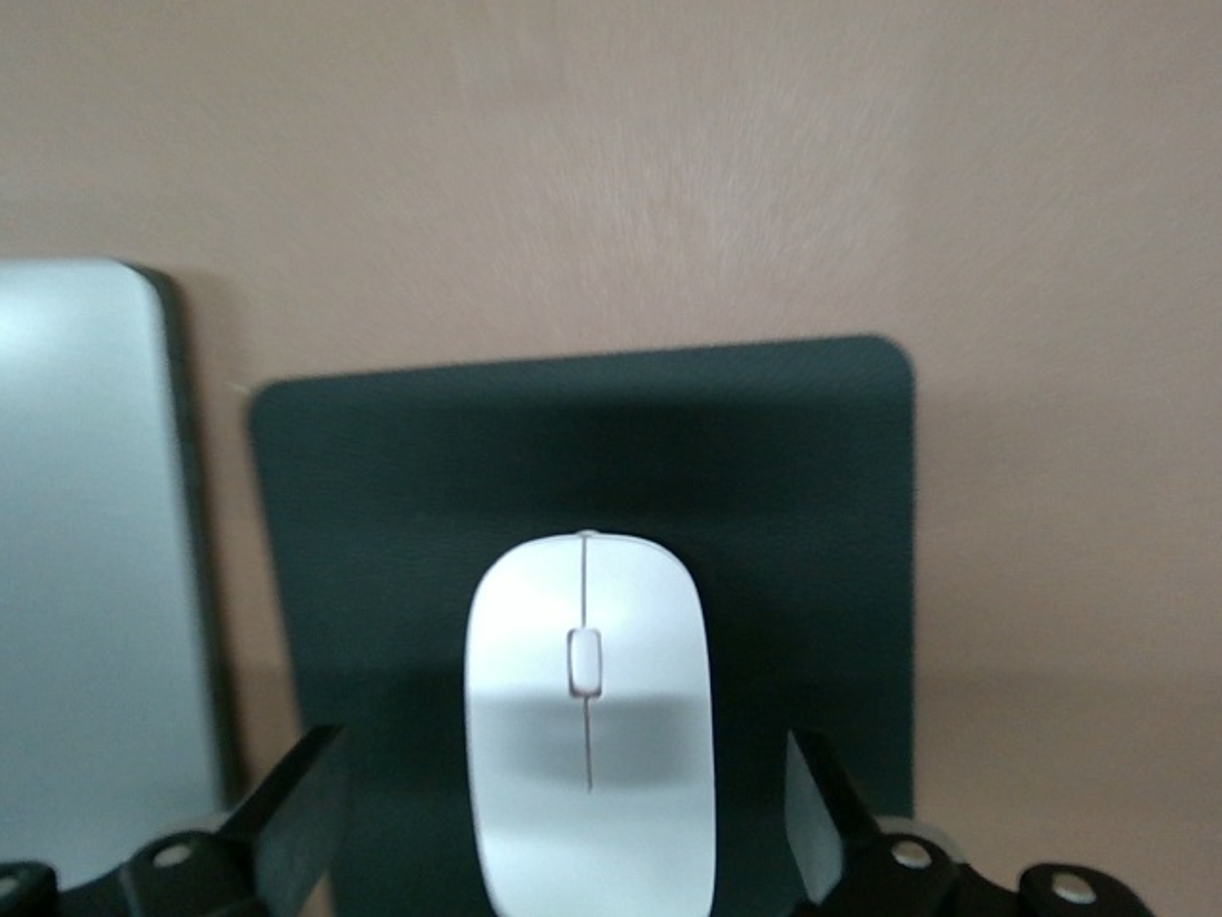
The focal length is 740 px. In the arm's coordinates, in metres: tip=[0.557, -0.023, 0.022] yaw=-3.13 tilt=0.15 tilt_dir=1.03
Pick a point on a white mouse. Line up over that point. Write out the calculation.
White mouse: pixel (589, 726)
Spot straight below the gripper: (576, 723)
Gap right in the picture ~ 0.003 m
Gap up in the picture ~ -0.001 m
Picture right, in the arm's axes = (cos(yaw), sin(yaw)) = (cos(-3.13), sin(-3.13)) = (-1.000, -0.012)
Picture up, in the arm's axes = (-sin(yaw), cos(yaw)) = (0.012, -1.000)
Move = gap right * picture right + gap up * picture up = 0.003 * (-1.000, -0.012) + (-0.001) * (0.012, -1.000) = (-0.003, 0.001) m
Target = tip + move = (0.557, -0.023) + (-0.003, 0.001) = (0.554, -0.022) m
Length of the move = sqrt((-0.003)**2 + 0.001**2) = 0.003 m
Lined up before the move (within 0.02 m)? 0.003 < 0.02, so yes
